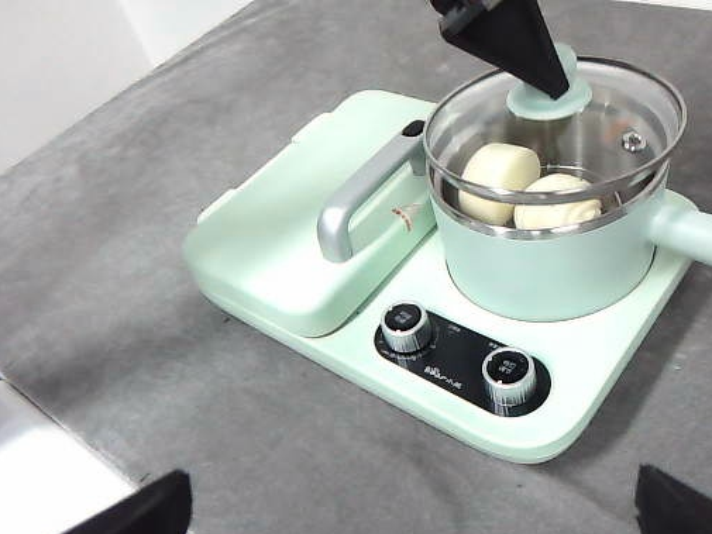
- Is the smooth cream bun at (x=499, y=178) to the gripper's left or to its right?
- right
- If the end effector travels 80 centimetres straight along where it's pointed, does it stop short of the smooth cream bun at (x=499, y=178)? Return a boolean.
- false
